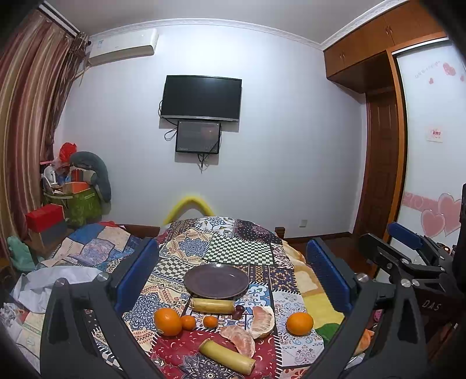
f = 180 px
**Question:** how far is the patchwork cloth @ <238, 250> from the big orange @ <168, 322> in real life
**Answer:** ~0.48 m

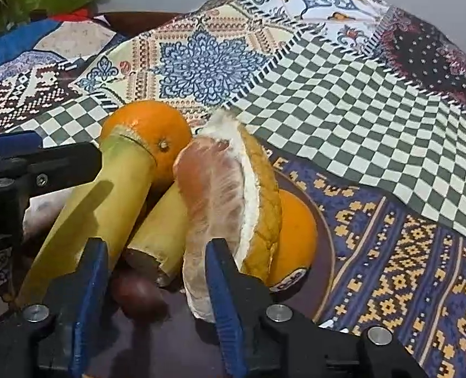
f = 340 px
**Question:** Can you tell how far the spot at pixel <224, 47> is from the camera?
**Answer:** ~0.39 m

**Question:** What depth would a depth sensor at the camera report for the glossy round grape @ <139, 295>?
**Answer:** ~0.16 m

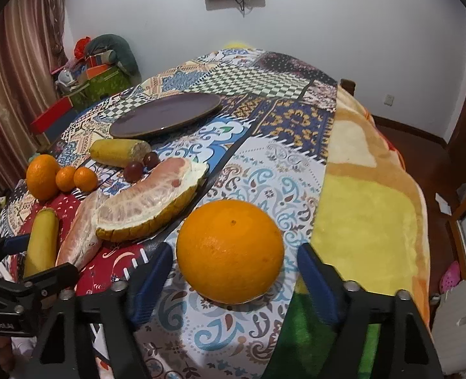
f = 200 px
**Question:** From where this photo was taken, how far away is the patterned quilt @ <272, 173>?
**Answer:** ~0.18 m

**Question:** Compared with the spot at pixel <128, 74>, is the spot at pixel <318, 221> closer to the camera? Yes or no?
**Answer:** yes

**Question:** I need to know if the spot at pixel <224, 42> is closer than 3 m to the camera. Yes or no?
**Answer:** yes

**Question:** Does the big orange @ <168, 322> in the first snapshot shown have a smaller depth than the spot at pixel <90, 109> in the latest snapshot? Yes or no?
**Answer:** yes

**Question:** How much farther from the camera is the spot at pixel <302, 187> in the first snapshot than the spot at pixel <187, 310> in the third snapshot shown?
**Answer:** 1.76 m

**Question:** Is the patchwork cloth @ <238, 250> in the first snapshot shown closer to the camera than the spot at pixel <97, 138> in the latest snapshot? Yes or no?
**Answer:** no

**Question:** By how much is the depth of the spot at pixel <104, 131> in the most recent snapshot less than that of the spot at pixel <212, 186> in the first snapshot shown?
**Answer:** 1.39 m

